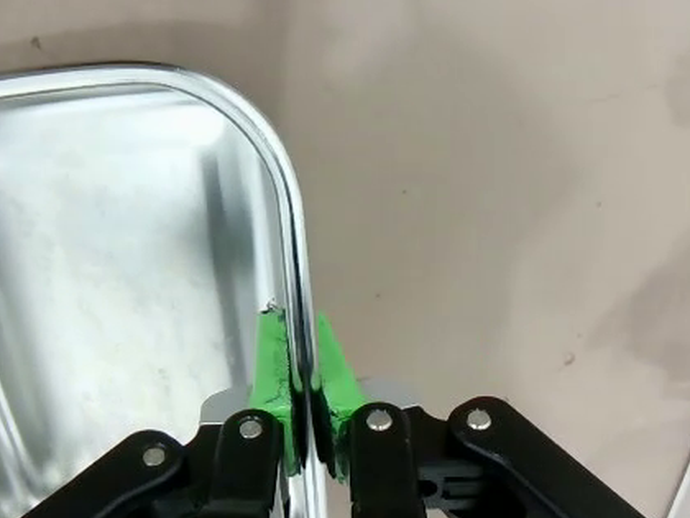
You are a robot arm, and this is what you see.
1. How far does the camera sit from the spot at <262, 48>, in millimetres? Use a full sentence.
The spot at <262, 48> appears at a camera distance of 149 millimetres.
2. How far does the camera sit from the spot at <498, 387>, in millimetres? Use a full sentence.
The spot at <498, 387> appears at a camera distance of 185 millimetres.
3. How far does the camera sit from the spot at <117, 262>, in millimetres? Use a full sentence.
The spot at <117, 262> appears at a camera distance of 165 millimetres.
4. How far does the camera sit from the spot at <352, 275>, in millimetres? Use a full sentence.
The spot at <352, 275> appears at a camera distance of 171 millimetres.
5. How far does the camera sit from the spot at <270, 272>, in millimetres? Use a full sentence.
The spot at <270, 272> appears at a camera distance of 168 millimetres.
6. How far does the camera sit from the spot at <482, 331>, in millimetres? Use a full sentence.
The spot at <482, 331> appears at a camera distance of 178 millimetres.
